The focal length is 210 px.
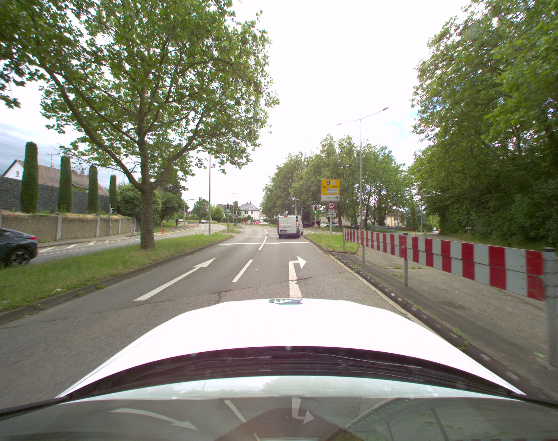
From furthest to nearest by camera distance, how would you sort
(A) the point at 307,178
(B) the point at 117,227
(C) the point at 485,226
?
(A) the point at 307,178 → (B) the point at 117,227 → (C) the point at 485,226

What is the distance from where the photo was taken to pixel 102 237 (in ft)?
72.7

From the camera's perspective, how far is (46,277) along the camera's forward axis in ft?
16.9

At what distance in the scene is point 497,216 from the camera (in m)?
14.6

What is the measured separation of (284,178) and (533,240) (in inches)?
1784

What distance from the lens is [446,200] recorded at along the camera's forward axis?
83.3 ft

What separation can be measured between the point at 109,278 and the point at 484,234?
954 inches

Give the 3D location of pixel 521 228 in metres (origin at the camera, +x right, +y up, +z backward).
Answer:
(13.99, -0.55, -12.26)

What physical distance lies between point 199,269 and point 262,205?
186ft

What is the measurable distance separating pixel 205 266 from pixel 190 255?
3151mm

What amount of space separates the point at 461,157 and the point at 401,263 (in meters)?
11.9

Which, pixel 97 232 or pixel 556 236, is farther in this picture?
pixel 97 232

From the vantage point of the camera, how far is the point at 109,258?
7746mm

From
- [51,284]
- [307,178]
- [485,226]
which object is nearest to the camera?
[51,284]

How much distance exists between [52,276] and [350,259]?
8707mm

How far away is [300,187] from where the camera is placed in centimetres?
3561

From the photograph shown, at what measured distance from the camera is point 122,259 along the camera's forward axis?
6.93m

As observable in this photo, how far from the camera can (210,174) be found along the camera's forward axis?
20.1m

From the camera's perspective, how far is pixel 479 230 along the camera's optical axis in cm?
1729

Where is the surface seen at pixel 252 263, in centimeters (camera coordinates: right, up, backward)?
(-111, -160, -764)

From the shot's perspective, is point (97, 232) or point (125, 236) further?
point (125, 236)

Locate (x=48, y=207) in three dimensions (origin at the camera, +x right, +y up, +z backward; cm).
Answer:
(-2236, 109, -1989)

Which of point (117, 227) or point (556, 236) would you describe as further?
point (117, 227)
